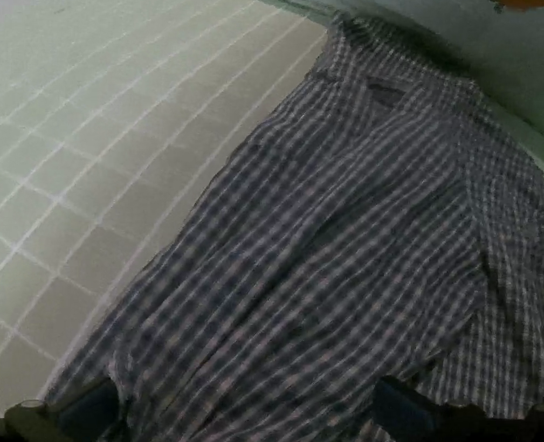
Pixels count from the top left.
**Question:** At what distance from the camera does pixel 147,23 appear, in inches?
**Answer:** 17.0 in.

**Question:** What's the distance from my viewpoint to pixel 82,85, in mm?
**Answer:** 336 mm.

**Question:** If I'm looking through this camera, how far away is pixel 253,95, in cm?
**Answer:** 36.8 cm.

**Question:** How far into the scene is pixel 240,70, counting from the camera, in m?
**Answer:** 0.393 m.

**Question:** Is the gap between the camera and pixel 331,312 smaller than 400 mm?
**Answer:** Yes.

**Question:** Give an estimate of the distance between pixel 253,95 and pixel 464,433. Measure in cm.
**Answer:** 34.2 cm.

